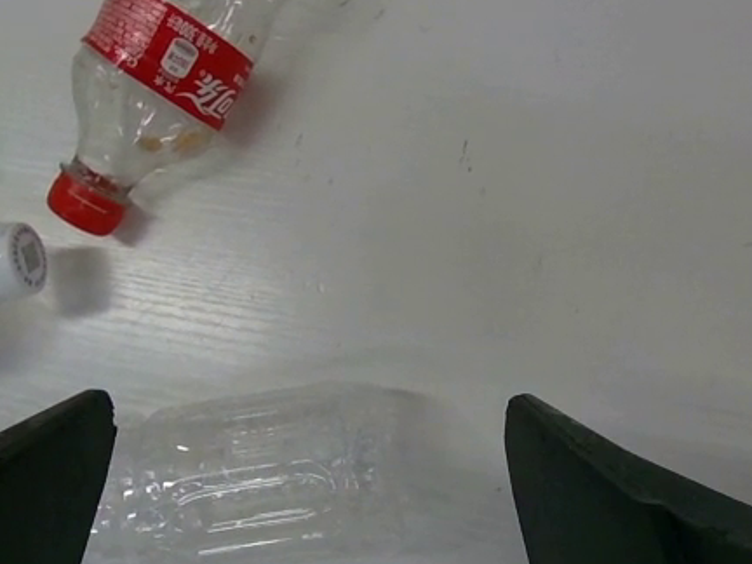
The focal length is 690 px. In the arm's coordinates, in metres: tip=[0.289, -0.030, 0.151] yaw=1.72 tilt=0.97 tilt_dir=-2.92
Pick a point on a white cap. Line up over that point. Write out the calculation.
White cap: at (6, 251)
Spot straight below the gripper: (355, 398)
Offset right in the image ~ -0.128 m
Offset up in the image ~ 0.056 m
Image right, in the arm's axes = (cos(yaw), sin(yaw)) = (cos(1.72), sin(1.72)) = (-0.149, 0.989)
Image up, in the arm's axes = (-sin(yaw), cos(yaw)) = (-0.989, -0.149)
Move = offset right * image right + offset up * image up = -0.128 * (-0.149, 0.989) + 0.056 * (-0.989, -0.149) = (-0.036, -0.135) m
New position = tip + move = (0.289, -0.030) + (-0.036, -0.135) = (0.253, -0.165) m
Distance to move = sqrt((-0.036)**2 + (-0.135)**2) = 0.140 m
Already lined up (within 0.02 m)? 0.140 >= 0.02, so no
